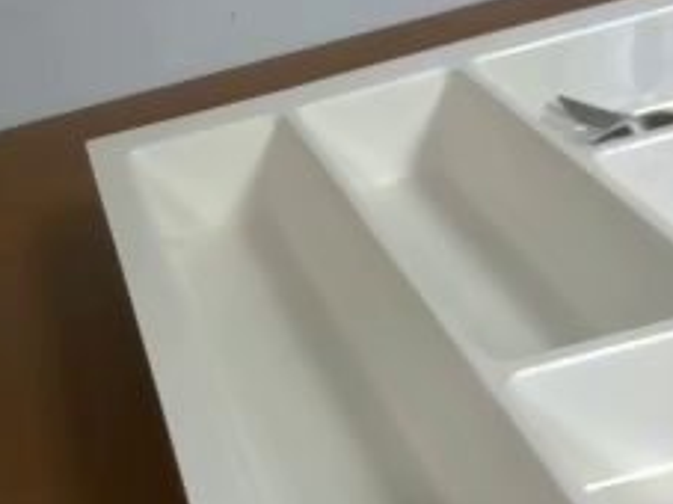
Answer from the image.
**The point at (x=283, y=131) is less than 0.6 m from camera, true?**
yep

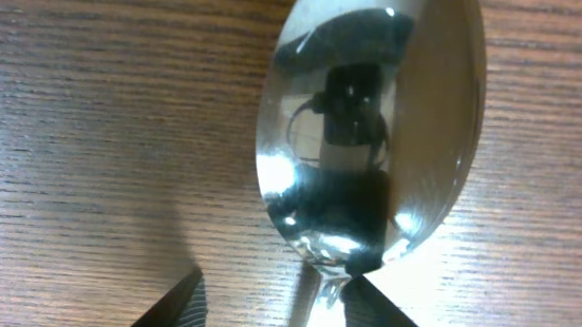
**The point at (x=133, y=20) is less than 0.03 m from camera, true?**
nope

